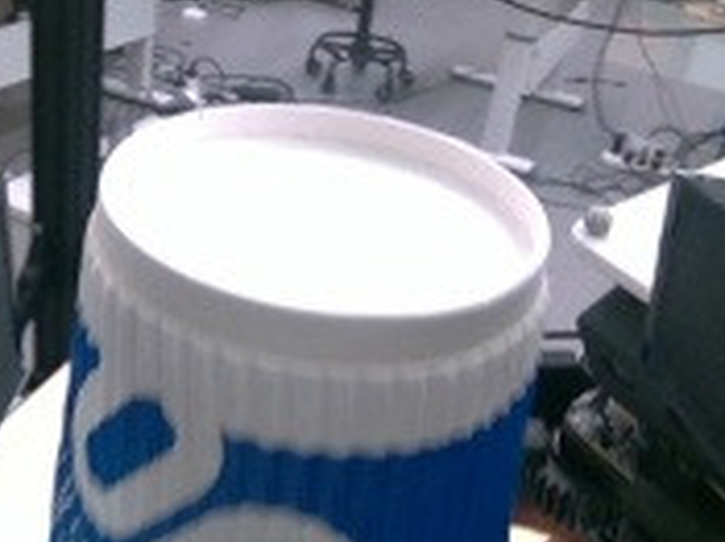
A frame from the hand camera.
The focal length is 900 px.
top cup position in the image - (308,407)
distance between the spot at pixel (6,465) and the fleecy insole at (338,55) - fleecy insole not found
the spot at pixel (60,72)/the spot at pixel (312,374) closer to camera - the spot at pixel (312,374)
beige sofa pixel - not found
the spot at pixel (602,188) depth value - 2.76 m
